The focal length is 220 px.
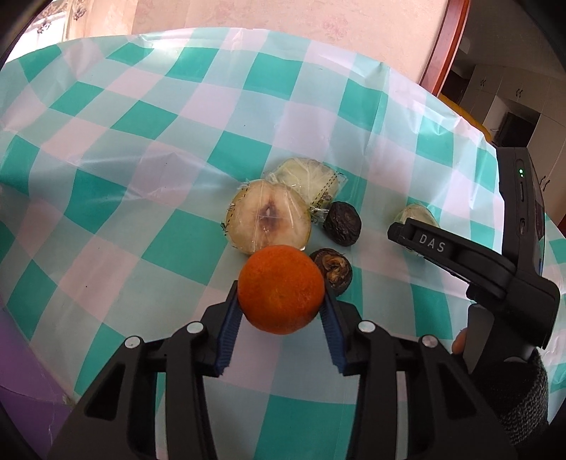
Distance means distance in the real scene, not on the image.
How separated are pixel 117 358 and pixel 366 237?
218 mm

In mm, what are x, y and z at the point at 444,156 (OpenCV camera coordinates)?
(212, -99, 214)

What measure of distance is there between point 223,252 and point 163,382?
4.06 inches

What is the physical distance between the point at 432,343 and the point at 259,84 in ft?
0.886

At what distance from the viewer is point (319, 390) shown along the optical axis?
106 mm

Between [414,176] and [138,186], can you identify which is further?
[414,176]

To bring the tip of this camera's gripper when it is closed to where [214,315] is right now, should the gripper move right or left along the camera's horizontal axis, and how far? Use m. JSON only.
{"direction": "left", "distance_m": 0.028}

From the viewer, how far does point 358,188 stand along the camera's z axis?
228 mm

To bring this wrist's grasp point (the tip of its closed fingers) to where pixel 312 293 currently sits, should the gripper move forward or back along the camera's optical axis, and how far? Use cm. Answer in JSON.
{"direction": "back", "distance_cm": 3.7}

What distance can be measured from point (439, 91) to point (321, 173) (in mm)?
583

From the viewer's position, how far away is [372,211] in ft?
0.745

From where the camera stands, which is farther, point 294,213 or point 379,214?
point 379,214

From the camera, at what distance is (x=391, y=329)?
144 millimetres

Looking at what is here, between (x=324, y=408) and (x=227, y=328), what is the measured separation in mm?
85

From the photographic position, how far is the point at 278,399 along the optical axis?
3.87 inches

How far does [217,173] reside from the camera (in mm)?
195

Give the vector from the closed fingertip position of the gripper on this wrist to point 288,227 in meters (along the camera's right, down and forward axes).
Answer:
(0.005, -0.038, 0.023)

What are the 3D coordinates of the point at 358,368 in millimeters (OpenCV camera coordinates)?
(26, 47, 61)

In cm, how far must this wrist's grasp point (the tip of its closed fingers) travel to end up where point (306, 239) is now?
4.2

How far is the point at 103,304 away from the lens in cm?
10.4

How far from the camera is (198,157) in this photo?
18.5 cm

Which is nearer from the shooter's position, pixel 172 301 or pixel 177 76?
pixel 172 301

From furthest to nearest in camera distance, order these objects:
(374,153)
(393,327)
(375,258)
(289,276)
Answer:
(374,153), (375,258), (393,327), (289,276)

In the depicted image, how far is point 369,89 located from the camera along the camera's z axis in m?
0.202

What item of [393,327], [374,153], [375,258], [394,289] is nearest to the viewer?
[393,327]

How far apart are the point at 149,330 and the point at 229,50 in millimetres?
302

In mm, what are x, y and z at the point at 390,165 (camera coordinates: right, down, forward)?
(128, -80, 226)
